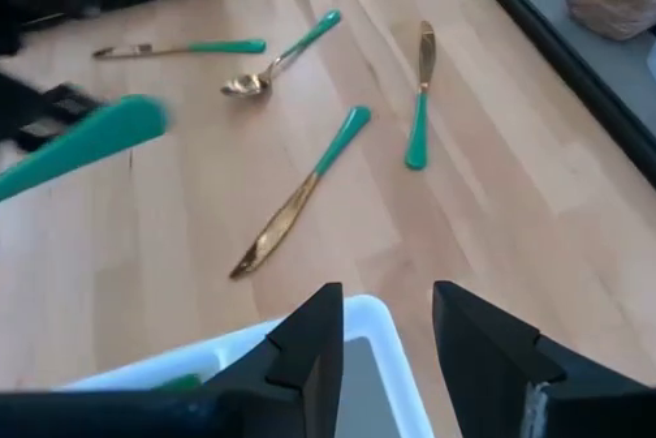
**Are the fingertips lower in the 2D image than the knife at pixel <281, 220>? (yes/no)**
yes

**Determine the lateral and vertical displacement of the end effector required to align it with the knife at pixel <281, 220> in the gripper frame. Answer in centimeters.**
7.4cm left, 7.5cm down

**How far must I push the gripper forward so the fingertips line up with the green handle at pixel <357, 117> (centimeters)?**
37.5cm

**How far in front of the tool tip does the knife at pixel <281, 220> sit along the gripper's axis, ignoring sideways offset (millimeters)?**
287mm

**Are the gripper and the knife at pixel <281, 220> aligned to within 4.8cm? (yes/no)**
no

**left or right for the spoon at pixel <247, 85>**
left

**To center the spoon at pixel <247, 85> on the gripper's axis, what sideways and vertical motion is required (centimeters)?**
12.5cm left, 4.4cm up

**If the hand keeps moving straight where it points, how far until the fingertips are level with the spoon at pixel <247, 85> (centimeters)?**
41.4cm

